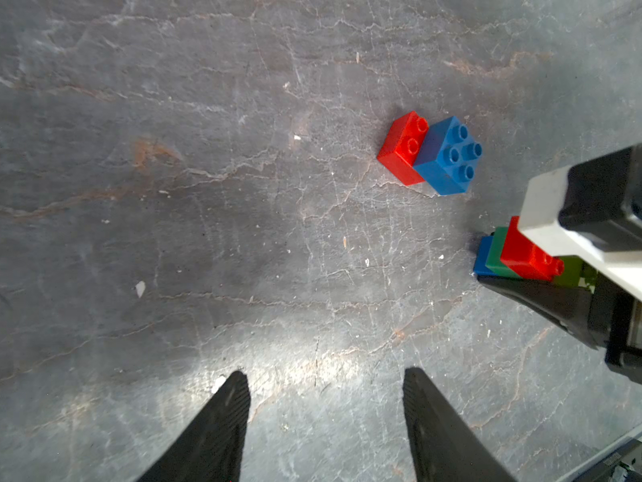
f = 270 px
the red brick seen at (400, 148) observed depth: 7 inches
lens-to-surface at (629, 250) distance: 4 inches
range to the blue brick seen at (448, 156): 6 inches
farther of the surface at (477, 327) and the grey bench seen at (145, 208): The surface at (477, 327)
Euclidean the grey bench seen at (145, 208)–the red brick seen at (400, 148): 6 inches
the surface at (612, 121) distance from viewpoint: 14 inches
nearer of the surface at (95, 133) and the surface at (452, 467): The surface at (452, 467)
